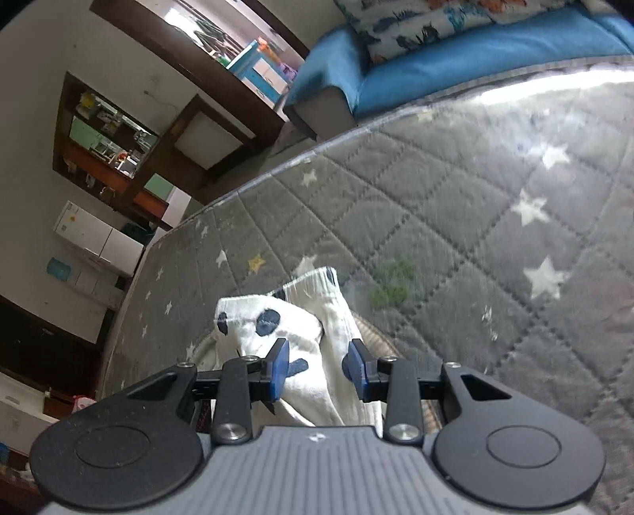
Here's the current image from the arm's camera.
[request] From the camera's point of view, how much farther is the spot at (376, 87) than the garment seen at (277, 317), in cm? Round it. Say it as you would aloud.
[reply] seventy-five centimetres
[request] farther from camera: the blue sofa seen at (456, 60) or the spot at (417, 396)?
[reply] the blue sofa seen at (456, 60)
[request] is the spot at (299, 106) closer than 50 centimetres to the camera
Reply YES or NO.
[reply] NO
[request] How much more remote from the camera is the spot at (249, 163) than the spot at (292, 120), in cm? Round it. Say it as you would aloud.
[reply] one hundred thirty-three centimetres
[request] What's the distance between the garment seen at (277, 317) and the spot at (292, 120), in cm? Round it. Say it as you would aloud.
[reply] one hundred five centimetres
[request] How distant is the blue sofa seen at (456, 60) from the spot at (376, 87), in cm? Round it. Say it as you would aloud.
[reply] thirty-two centimetres
